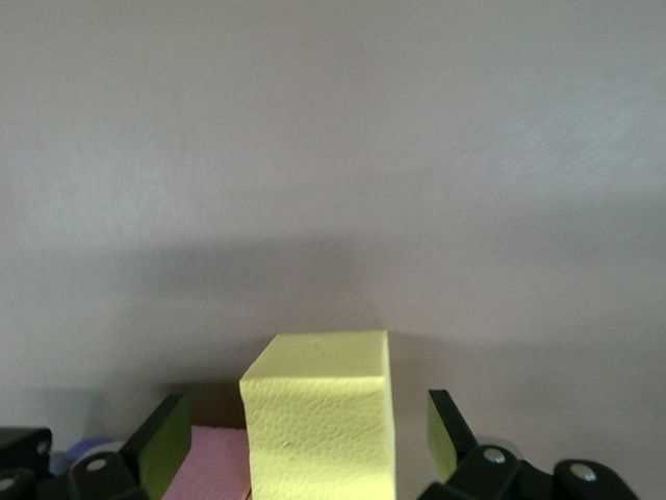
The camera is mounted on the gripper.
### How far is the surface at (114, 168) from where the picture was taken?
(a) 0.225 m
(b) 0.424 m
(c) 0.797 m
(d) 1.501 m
a

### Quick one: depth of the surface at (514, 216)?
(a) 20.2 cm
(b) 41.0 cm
a

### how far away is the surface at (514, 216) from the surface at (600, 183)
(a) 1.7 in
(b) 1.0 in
a

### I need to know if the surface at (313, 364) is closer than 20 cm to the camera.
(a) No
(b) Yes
b

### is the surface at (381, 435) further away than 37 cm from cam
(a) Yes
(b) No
b

